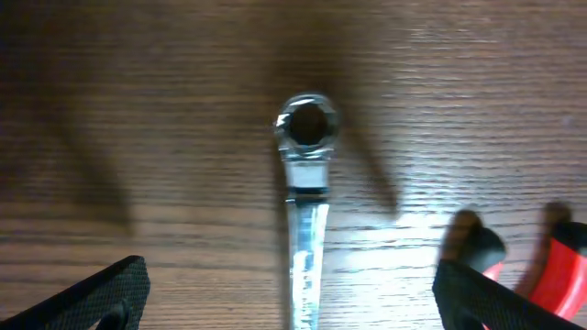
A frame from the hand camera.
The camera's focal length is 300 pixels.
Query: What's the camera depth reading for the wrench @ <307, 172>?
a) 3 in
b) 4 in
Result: b) 4 in
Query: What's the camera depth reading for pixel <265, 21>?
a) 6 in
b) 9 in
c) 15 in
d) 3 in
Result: d) 3 in
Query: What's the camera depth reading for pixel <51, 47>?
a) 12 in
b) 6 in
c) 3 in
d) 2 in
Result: c) 3 in
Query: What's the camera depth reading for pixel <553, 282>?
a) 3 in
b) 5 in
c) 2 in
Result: b) 5 in
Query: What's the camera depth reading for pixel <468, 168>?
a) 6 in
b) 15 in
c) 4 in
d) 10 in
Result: c) 4 in
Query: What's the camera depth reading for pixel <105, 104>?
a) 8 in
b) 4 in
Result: b) 4 in
